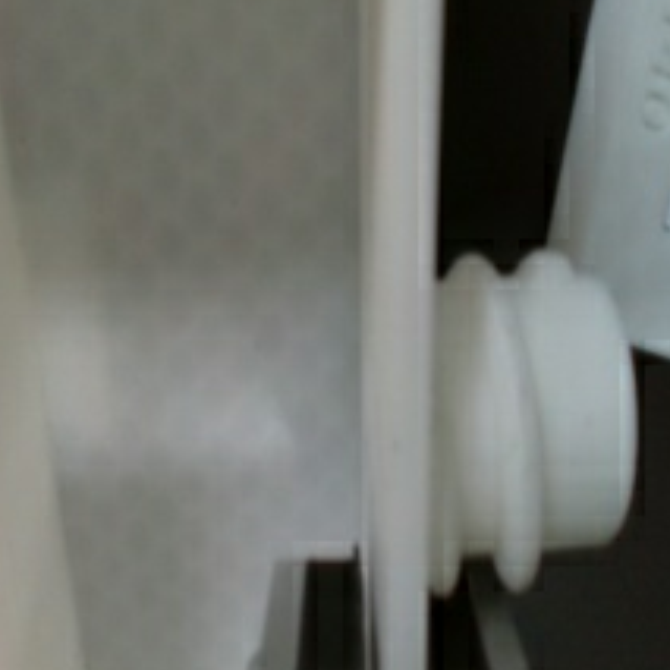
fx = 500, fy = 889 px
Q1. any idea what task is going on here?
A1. Can't tell for sure, the view is too close and blurry to show a clear task.

Q2. For this image, determine the depth of the spot at pixel <394, 303>. Roughly is fine.
A2. Approx. 0.04 meters

Q3. Compute the depth of the point at <498, 161> in camera coordinates. Roughly is fine.
A3. Approx. 0.09 meters

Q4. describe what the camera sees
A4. A blurry close-up of a pale upright panel edge with a white ridged cylindrical part sticking out to its right, a greyish surface on the left and dark gaps behind.

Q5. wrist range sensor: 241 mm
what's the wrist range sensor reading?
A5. The wrist range sensor reads 241 mm.

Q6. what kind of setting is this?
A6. Unclear, a tight close-up against a dark background

Q7. Please compare the point at <605, 114> and the ribbed white knob at pixel <533, 413> and say which is nearer to the camera.
A7. The ribbed white knob at pixel <533, 413>

